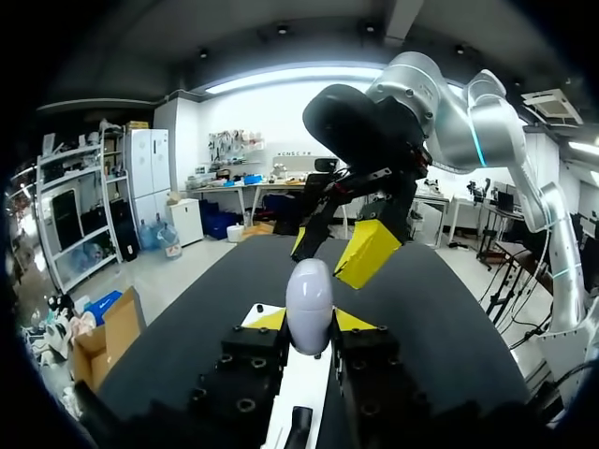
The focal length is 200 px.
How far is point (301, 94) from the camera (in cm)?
262.2
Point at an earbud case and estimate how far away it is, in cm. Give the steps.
Position in the image: (309, 297)
Edges: (285, 307), (332, 307)
Apparent size = 332 - 285 = 47 px
Physical size: about 2.2 cm
Distance from the camera = focal length * physical size / apparent size = 200 * 2.2 / 47 = 9.4 cm
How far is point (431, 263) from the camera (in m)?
0.522
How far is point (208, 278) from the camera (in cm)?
44.8
